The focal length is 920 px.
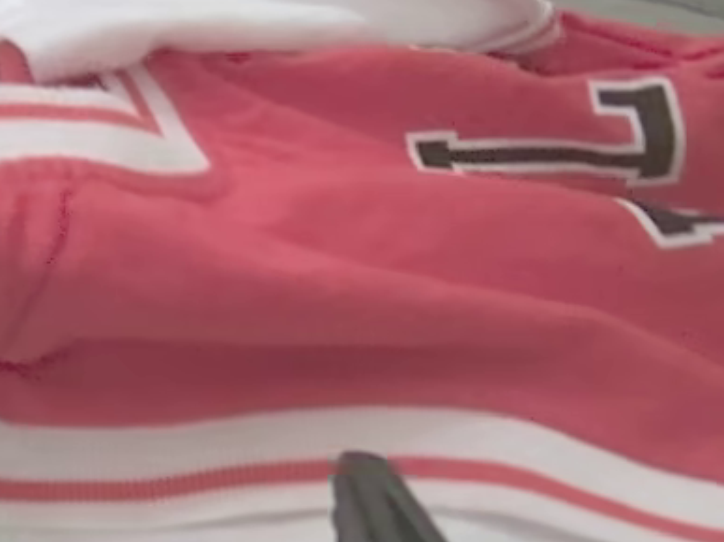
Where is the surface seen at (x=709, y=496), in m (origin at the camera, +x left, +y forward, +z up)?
(-0.053, 0.153, -0.036)

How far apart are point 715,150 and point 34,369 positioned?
0.168 metres

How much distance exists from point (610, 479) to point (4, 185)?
0.101 m

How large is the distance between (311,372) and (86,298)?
1.54 inches

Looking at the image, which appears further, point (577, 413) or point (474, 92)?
point (474, 92)

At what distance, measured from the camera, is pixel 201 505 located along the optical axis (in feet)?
0.411

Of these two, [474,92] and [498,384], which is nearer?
[498,384]

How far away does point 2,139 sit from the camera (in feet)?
0.440

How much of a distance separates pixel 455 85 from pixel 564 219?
5.4cm

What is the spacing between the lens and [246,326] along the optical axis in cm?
13.3

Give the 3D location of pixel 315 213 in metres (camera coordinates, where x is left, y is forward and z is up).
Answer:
(0.008, 0.167, 0.010)

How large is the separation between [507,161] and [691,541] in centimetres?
10.1

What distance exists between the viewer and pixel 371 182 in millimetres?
176

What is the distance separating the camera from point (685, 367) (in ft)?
0.548

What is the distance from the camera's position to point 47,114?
0.482 ft

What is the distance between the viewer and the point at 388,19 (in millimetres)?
237

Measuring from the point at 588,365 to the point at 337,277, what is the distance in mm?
46

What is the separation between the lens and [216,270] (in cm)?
13.1

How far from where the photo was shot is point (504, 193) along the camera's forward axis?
18.2 cm

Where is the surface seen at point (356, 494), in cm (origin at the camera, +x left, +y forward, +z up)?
(0.0, 9.9, -2.4)
